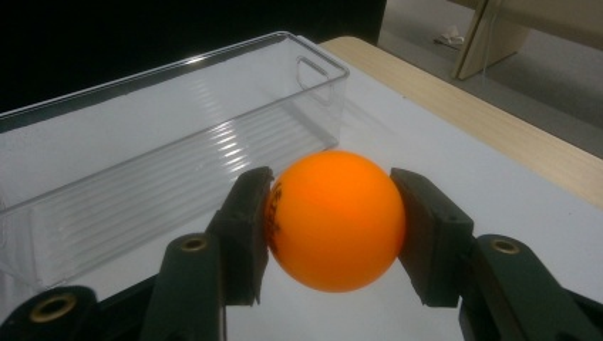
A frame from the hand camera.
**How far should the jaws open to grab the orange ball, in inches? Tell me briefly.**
Around 1.4 inches across.

